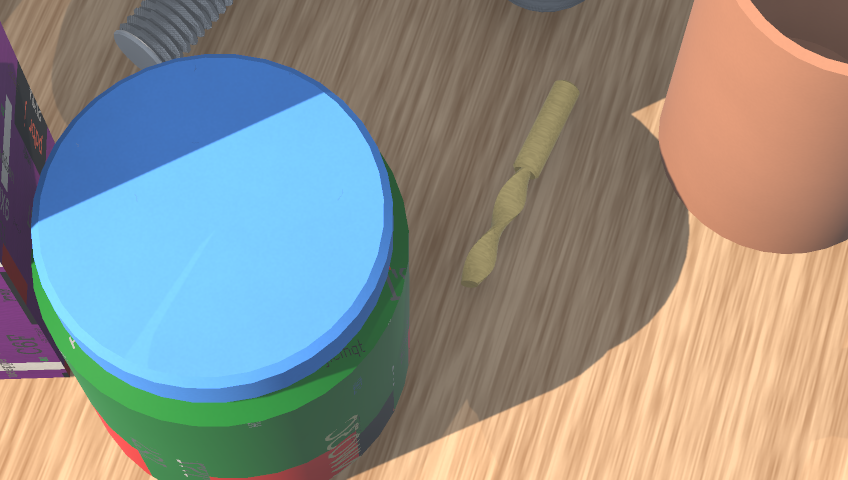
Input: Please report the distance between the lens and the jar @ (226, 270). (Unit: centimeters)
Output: The depth is 40.0 centimetres.
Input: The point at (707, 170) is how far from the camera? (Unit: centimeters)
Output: It's roughly 48.7 centimetres from the lens.
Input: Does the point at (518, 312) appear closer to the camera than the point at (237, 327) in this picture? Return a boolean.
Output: false
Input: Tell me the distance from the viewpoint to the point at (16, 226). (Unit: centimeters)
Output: Its depth is about 43.1 centimetres.
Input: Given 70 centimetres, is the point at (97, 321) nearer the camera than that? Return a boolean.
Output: true
